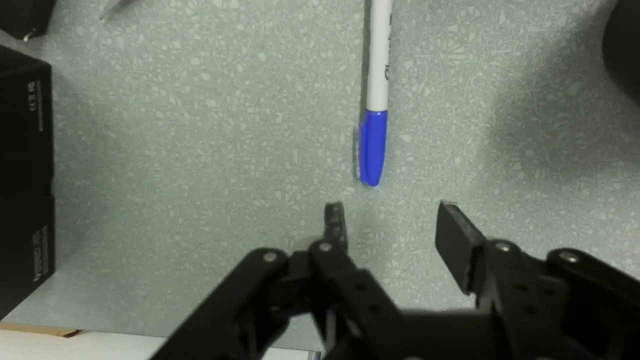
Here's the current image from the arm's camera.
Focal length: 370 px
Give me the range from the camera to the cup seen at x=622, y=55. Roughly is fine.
0.17 m
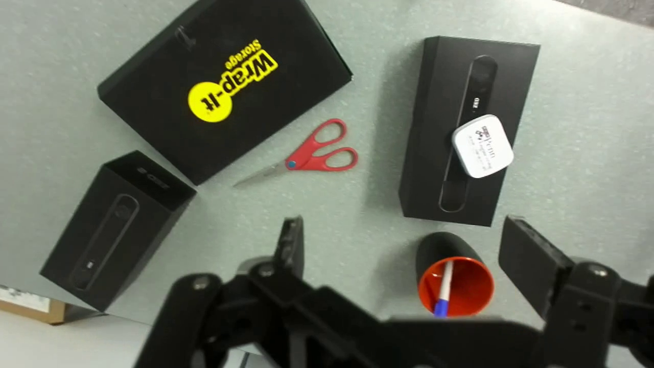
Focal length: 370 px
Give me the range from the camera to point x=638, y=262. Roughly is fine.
0.51 m
